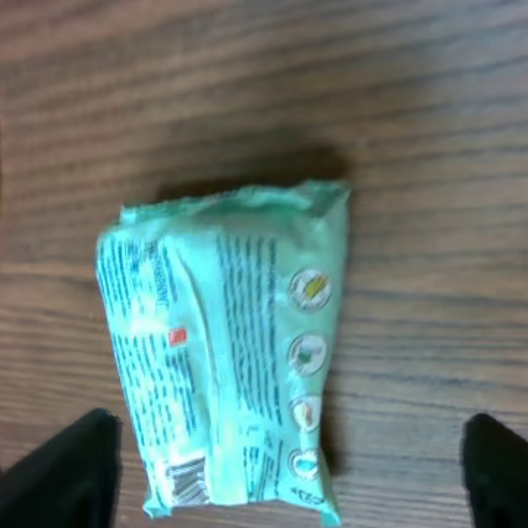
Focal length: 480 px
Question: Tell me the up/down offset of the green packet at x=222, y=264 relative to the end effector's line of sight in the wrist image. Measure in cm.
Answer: up 2.6 cm

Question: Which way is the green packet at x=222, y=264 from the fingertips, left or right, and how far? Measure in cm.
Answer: left 1.8 cm

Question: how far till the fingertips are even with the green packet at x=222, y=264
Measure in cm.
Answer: 2.5 cm

